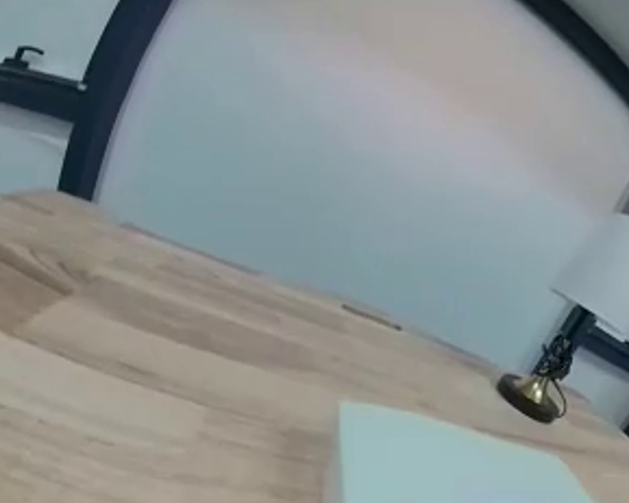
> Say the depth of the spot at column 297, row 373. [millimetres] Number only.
342
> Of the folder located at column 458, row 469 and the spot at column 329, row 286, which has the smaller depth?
folder located at column 458, row 469
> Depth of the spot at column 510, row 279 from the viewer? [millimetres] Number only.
946
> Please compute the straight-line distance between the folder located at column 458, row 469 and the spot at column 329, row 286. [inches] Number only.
32.5
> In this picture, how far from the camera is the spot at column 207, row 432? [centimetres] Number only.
22.8
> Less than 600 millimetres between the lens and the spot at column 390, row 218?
no
